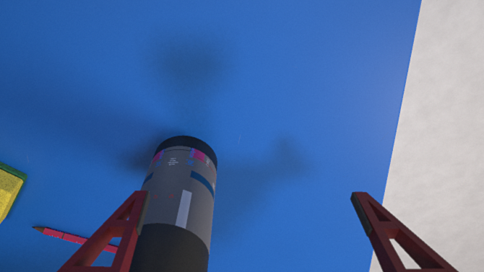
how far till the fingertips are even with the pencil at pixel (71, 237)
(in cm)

Around 10.7 cm to go.

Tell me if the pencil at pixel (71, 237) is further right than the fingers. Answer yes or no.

no

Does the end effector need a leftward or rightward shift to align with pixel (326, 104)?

Hmm, right.

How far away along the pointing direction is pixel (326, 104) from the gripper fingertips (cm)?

Around 10.9 cm to go.

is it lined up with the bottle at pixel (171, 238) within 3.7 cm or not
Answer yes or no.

no

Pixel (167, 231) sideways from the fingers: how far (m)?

Probably 0.041 m to the left.

